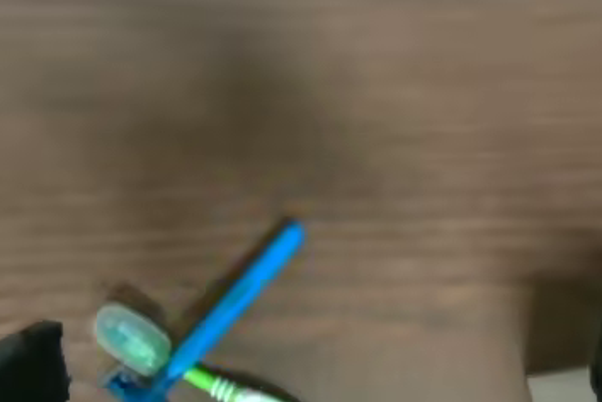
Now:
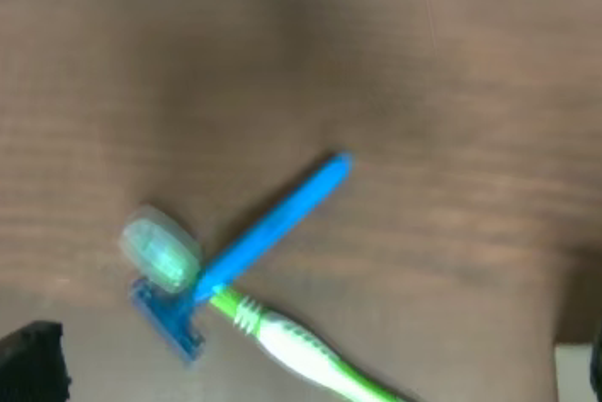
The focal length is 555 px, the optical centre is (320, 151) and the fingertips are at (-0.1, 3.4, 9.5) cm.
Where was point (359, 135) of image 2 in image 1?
[310, 201]
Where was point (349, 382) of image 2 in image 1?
out of view
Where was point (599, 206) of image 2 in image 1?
[545, 235]
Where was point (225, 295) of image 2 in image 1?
[198, 371]
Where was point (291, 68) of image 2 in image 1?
[238, 148]
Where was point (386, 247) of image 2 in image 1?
[349, 303]
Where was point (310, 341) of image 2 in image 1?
out of view
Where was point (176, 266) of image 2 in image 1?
[147, 348]
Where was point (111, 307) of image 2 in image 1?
[88, 398]
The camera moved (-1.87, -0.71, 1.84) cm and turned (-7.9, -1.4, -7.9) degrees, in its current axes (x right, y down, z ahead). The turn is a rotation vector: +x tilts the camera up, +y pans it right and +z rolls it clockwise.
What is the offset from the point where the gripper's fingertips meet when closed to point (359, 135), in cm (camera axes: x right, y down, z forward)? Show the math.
Same point in image 1: (310, 201)
Lens distortion: small
With the camera's turn undone = (310, 201) rotated by (7.9, 1.4, 7.9) degrees = (322, 124)
Shift in x = 322 - 359 = -37 px
Pixels from centre = 322 - 320 = 2 px
Depth = (focal length * move right - pixels from centre * move ahead) / shift = (555 * (-1.87) - 2 * 1.84) / (-37) = (-1037.85 - 3.68) / (-37) = -1041.53 / (-37) = 28.1 cm
Right of the camera = (x - centre x) * depth / focal length = (359 - 320) * 28.1 / 555 = 2.0 cm
Down from the camera = (y - centre y) * depth / focal length = (135 - 151) * 28.1 / 555 = -0.8 cm
From the fingertips = (right, down, depth) - fingertips = (2.0, -0.8, 28.1) - (-0.1, 3.4, 9.5) = (2.1, -4.2, 18.6) cm
If I closed now, would that point be between the fingertips? no
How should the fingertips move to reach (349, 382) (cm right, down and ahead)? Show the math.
Same point in image 1: out of view, so can't triangulate
Estimated depth ~ 24.8 cm
Right of the camera = (x - centre x) * depth / focal length = (349 - 320) * 24.8 / 555 = 1.3 cm
Down from the camera = (y - centre y) * depth / focal length = (382 - 151) * 24.8 / 555 = 10.3 cm
From the fingertips = (right, down, depth) - fingertips = (1.3, 10.3, 24.8) - (-0.1, 3.4, 9.5) = (1.4, 6.9, 15.3) cm
If I closed now, would that point be between the fingertips? no
